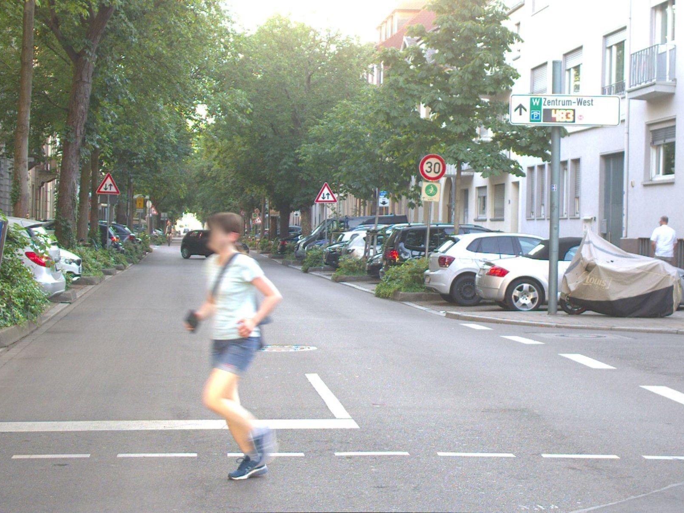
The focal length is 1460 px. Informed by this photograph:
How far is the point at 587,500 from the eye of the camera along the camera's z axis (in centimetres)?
817

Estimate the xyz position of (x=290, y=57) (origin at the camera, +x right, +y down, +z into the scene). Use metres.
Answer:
(-2.21, -8.55, 63.42)

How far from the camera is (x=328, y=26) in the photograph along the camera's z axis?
216 ft

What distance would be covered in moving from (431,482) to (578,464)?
1235 mm

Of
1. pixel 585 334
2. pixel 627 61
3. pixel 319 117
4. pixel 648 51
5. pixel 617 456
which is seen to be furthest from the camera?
pixel 319 117

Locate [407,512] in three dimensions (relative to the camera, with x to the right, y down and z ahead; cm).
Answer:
(34, 132, 763)

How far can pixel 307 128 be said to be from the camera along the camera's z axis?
66654 millimetres

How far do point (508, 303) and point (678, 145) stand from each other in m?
8.96

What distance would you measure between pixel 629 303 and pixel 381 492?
1603 centimetres

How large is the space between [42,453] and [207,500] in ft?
6.08

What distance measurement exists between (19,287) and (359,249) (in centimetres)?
2850

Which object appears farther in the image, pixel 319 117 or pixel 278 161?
pixel 278 161

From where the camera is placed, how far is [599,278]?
23.5 m

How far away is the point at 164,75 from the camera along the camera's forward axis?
42.8 m

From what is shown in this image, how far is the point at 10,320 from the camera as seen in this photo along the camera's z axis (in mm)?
17659

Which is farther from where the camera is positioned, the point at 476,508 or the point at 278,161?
the point at 278,161

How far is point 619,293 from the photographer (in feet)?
77.5

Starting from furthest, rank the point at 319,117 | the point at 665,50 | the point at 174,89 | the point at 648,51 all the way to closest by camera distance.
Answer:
the point at 319,117
the point at 174,89
the point at 648,51
the point at 665,50

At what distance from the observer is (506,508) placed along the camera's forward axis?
787 centimetres

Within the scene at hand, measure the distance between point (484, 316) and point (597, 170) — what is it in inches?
738

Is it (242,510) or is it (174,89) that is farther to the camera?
(174,89)

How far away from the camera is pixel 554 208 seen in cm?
4712

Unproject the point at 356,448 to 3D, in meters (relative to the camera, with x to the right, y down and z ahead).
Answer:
(0.09, 1.27, 9.72)
